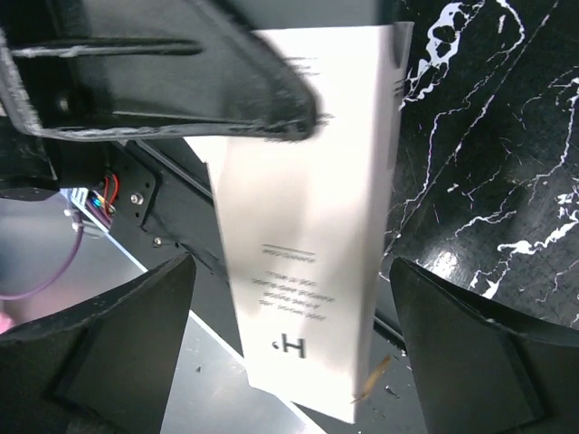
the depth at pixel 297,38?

9 centimeters.

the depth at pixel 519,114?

24 centimeters.

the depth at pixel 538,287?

25 centimeters.

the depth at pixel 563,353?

5 centimeters.

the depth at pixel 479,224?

26 centimeters.

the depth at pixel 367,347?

16 centimeters.

